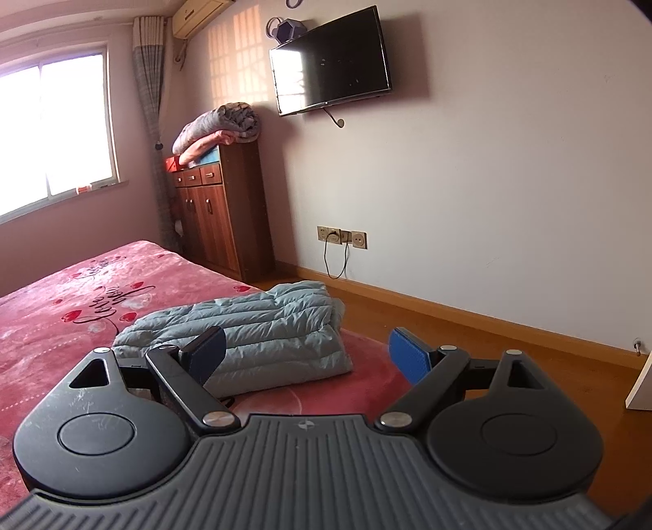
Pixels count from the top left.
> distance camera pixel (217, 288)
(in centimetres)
That's 79.3 centimetres.
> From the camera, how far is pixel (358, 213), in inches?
I'd estimate 59.0 inches.
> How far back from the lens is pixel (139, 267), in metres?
Around 1.018 metres.
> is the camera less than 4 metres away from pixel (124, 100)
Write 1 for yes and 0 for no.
1
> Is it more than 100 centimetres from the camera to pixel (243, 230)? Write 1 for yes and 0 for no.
1
